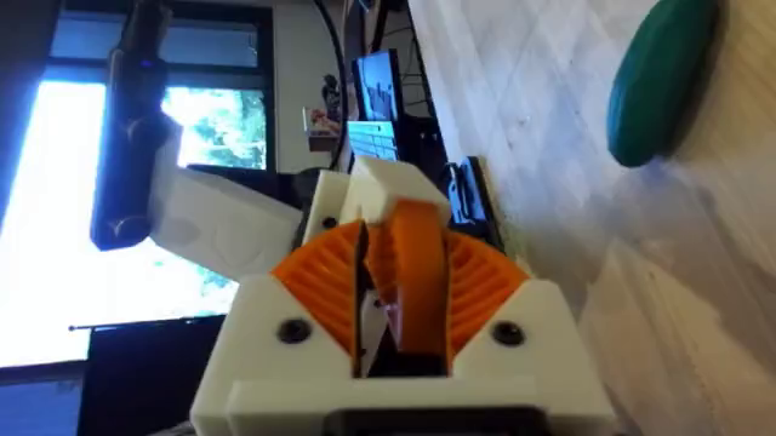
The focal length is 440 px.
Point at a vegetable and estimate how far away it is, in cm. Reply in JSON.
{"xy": [661, 79], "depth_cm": 21.3}
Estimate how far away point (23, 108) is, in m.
2.43
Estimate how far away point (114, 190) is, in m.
0.27
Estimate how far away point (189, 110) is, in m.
2.80
